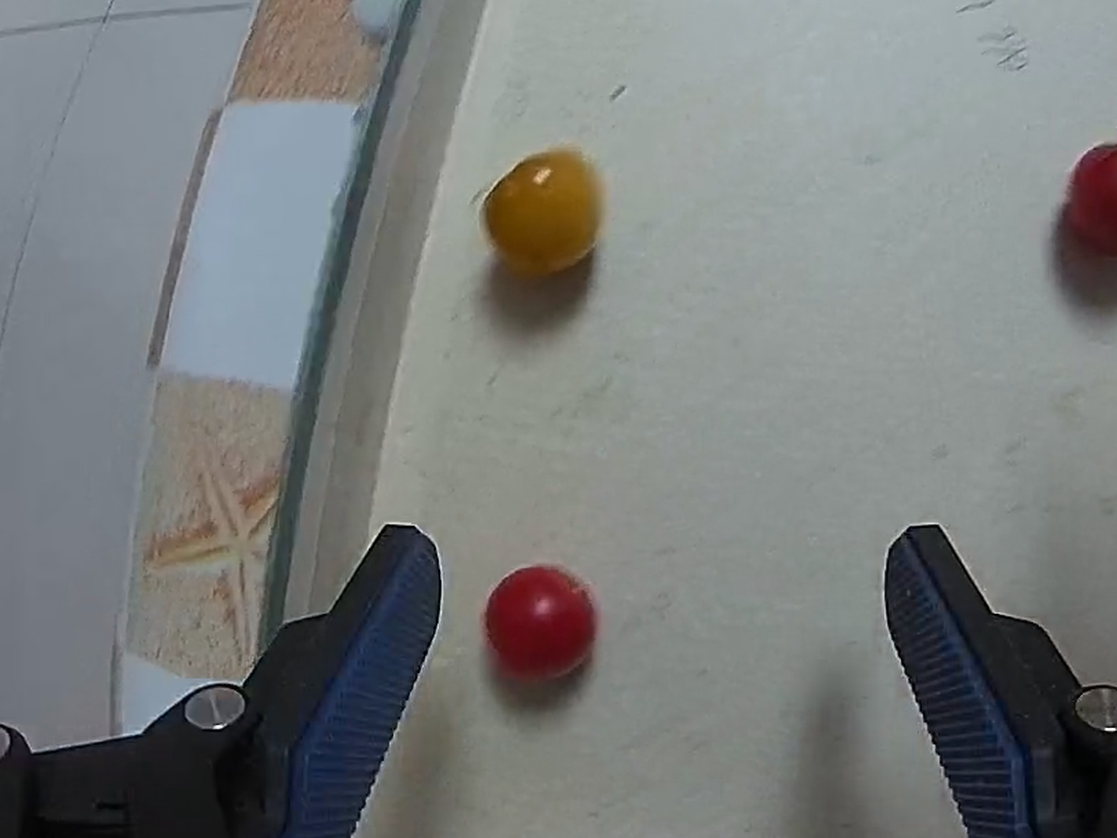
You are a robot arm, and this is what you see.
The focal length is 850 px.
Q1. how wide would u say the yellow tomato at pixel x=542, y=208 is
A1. 2.2 cm.

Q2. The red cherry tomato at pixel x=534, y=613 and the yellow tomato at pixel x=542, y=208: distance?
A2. 7.0 cm.

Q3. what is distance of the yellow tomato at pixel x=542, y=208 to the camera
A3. 14.9 cm.

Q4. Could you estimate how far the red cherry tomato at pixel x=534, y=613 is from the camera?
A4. 13.6 cm.

